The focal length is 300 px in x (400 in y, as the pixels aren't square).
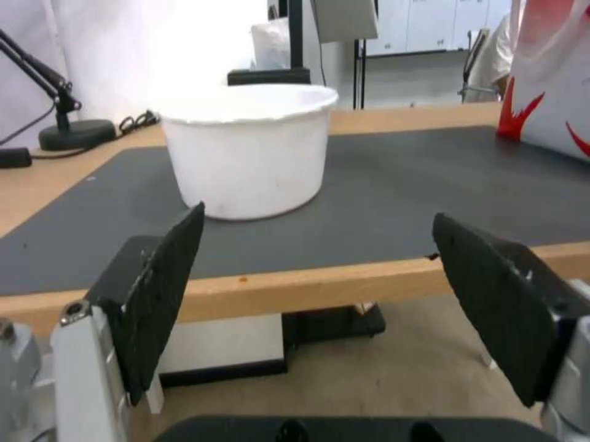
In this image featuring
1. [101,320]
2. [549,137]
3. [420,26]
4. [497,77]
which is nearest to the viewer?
[101,320]

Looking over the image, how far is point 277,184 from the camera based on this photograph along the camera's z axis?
332 mm

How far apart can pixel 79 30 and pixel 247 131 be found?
0.769 meters

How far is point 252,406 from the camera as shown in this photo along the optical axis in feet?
3.517

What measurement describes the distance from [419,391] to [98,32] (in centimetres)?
131.7

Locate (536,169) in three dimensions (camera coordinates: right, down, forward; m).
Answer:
(0.354, -0.058, 0.431)

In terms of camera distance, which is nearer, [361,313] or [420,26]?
[361,313]

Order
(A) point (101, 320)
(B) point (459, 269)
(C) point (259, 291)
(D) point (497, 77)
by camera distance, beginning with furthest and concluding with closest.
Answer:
(D) point (497, 77) > (C) point (259, 291) > (B) point (459, 269) > (A) point (101, 320)

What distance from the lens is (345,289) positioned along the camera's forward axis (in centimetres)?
27.2

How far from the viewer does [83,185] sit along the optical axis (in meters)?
0.450

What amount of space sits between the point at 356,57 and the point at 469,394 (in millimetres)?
2124

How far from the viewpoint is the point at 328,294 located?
0.273 m

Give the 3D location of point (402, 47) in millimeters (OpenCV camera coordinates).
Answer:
(1008, -1224, 2766)

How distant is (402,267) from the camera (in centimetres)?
27.4

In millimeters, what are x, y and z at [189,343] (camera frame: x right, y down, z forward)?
(-401, 347, 1132)

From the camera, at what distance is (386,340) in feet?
4.161

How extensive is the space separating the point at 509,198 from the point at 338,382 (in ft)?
2.968

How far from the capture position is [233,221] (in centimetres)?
34.6

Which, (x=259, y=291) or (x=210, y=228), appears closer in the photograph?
(x=259, y=291)

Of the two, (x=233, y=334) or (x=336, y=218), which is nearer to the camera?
(x=336, y=218)

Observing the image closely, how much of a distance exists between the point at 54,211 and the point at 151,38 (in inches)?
21.75

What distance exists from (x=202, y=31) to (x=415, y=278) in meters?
0.762

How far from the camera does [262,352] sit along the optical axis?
115.8 centimetres
